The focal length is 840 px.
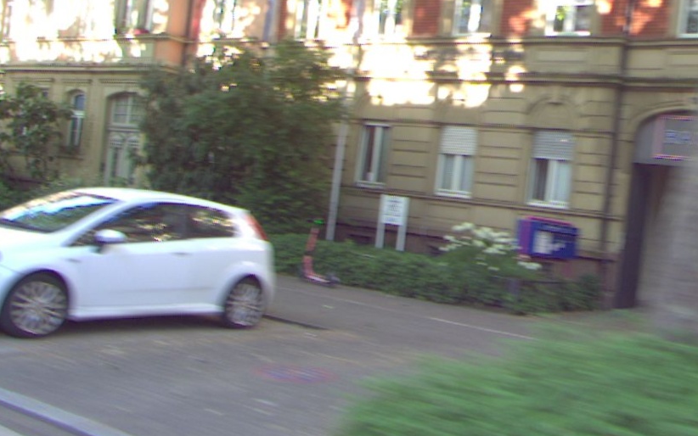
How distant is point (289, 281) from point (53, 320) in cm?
813

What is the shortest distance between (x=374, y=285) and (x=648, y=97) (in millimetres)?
6715

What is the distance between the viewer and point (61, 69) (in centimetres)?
2869

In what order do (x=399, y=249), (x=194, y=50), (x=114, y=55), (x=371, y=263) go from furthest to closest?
(x=114, y=55)
(x=194, y=50)
(x=399, y=249)
(x=371, y=263)

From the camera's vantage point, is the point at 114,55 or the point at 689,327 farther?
the point at 114,55

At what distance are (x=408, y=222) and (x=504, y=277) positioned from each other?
559cm

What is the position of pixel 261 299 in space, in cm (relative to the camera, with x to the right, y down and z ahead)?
(-103, 96, 1055)

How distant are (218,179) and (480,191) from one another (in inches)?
233

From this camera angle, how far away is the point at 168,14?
84.7 feet

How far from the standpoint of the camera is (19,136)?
2823 centimetres

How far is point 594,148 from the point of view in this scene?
17.0 metres

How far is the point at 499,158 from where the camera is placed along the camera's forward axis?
18.5 metres

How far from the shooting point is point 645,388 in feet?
15.0

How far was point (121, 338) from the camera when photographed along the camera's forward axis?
9.27m

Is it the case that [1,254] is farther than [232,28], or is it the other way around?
[232,28]

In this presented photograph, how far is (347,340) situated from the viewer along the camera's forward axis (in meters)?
10.3

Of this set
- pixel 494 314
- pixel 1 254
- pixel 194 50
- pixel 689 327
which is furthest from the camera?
pixel 194 50

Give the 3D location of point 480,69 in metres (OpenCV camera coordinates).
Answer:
(3.01, -3.25, 18.97)

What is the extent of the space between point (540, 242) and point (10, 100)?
1984 cm

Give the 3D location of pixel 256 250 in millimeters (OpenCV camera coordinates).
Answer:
(-1091, 389, 10532)

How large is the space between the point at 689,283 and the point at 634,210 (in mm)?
12512

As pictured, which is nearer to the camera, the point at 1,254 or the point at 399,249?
the point at 1,254

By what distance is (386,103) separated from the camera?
2083cm
